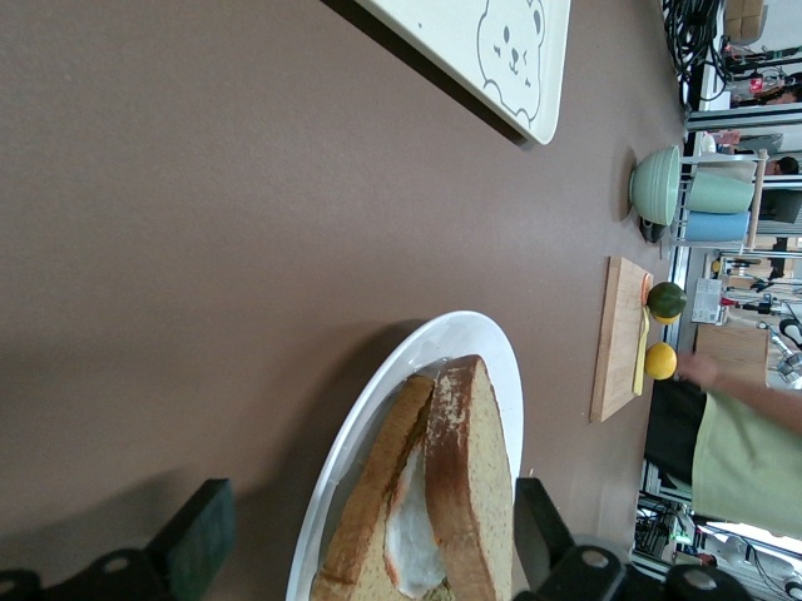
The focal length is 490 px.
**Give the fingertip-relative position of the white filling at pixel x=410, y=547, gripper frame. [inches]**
0.5 inches to the right, 2.1 inches down, 2.1 inches forward

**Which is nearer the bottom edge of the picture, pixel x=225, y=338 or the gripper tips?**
the gripper tips

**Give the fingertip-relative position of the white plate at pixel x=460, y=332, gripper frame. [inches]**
1.6 inches to the right, 1.5 inches up, 4.1 inches forward

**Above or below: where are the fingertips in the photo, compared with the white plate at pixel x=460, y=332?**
below

